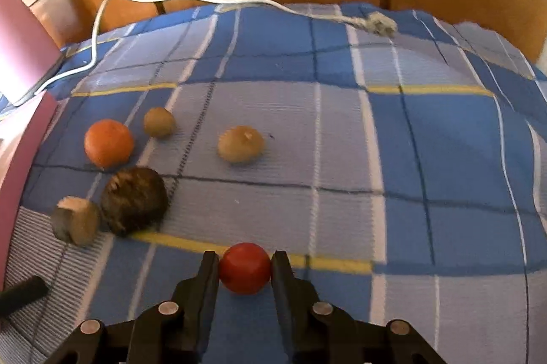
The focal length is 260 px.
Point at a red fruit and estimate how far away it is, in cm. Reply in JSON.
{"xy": [244, 275], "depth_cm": 11.5}
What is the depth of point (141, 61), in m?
0.285
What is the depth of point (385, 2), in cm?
28.7
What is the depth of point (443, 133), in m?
0.162
